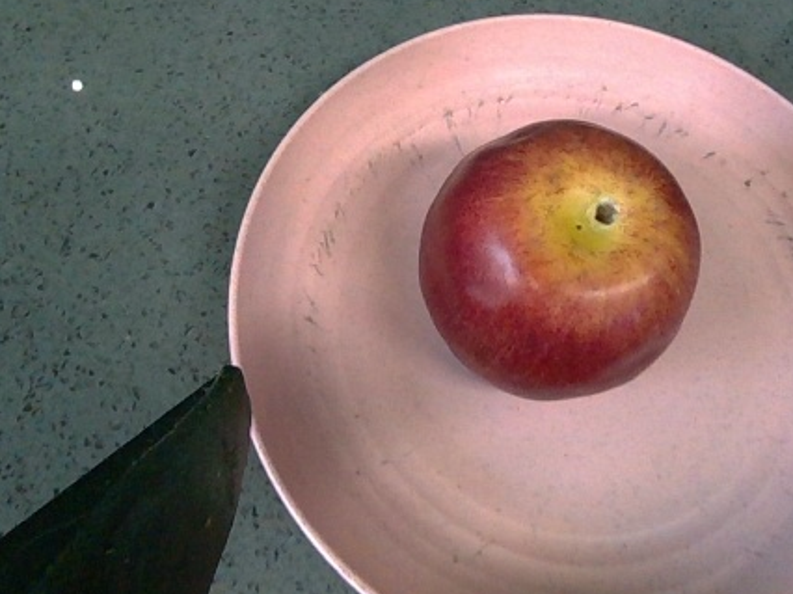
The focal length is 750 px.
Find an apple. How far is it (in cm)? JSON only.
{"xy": [559, 233], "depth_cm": 18.5}
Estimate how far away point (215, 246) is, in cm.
24.9
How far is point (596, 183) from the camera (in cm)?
19.1
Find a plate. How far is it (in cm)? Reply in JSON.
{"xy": [663, 526], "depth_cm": 21.8}
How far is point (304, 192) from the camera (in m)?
0.245
